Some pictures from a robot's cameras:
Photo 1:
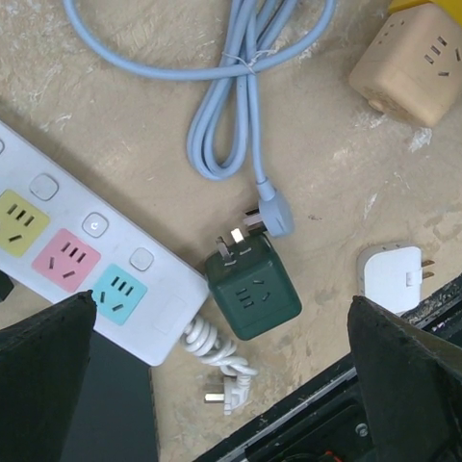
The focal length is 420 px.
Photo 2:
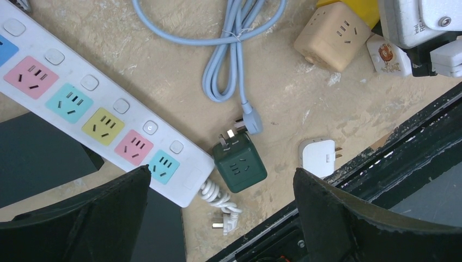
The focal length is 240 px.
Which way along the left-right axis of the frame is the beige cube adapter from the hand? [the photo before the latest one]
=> right
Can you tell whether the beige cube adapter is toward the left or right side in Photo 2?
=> right
